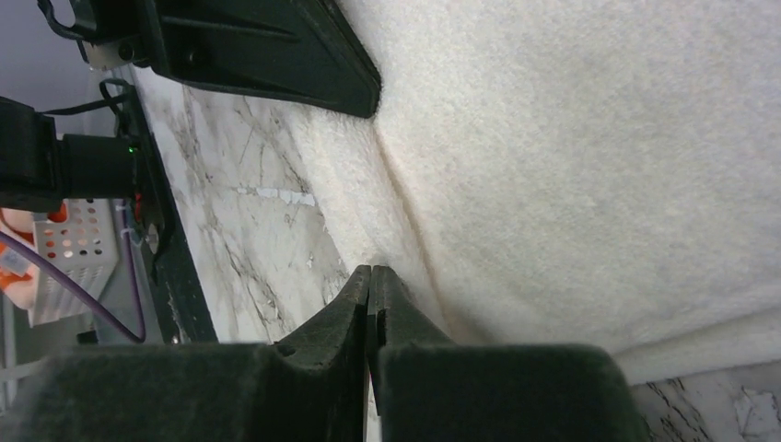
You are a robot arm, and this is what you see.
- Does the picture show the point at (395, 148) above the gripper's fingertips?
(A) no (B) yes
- B
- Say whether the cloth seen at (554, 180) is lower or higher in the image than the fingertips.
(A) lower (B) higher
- B
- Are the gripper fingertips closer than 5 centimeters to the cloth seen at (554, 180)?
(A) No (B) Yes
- A
